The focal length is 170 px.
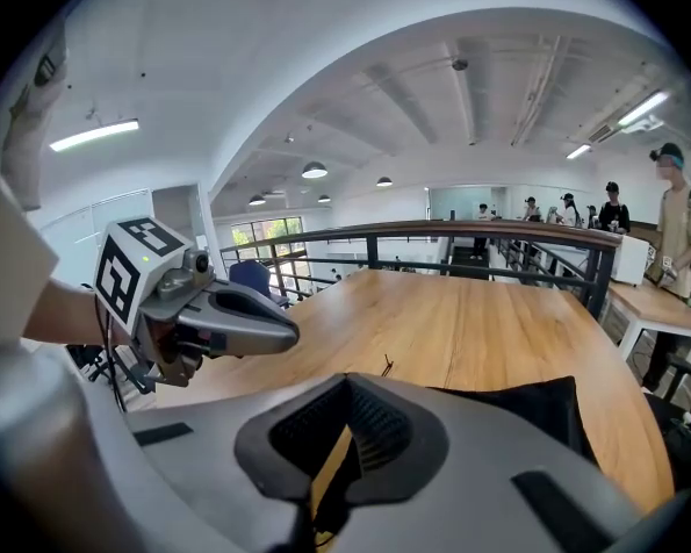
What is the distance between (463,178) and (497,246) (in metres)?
2.397

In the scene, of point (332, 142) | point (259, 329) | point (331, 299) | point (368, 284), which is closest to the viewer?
point (259, 329)

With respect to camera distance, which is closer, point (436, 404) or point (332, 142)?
point (436, 404)

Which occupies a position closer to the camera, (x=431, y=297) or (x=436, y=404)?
(x=436, y=404)

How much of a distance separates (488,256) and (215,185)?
706.3cm

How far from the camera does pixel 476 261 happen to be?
14.109 feet

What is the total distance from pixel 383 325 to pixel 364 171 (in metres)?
7.029

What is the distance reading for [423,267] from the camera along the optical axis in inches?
35.25

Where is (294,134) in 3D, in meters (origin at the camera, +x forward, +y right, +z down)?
(3.388, -1.196, -3.311)

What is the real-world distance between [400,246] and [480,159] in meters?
3.953

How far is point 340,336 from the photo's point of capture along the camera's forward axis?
414mm

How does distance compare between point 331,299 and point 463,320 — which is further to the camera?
point 331,299

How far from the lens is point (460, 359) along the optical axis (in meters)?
0.279

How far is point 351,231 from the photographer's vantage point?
1.091 metres

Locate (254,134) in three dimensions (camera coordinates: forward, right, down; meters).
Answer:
(1.409, -0.926, -1.458)

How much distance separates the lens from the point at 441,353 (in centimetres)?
30.6

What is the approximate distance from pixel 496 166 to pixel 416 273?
235.84 inches

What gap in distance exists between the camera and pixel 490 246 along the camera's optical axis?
4.723 metres

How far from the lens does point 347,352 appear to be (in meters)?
0.354

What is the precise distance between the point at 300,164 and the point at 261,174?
4.143 feet

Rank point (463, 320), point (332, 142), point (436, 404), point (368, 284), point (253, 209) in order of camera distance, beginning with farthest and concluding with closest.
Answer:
point (253, 209)
point (332, 142)
point (368, 284)
point (463, 320)
point (436, 404)

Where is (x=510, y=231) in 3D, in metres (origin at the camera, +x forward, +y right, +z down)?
(0.565, 0.696, -0.199)

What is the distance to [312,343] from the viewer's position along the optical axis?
399mm
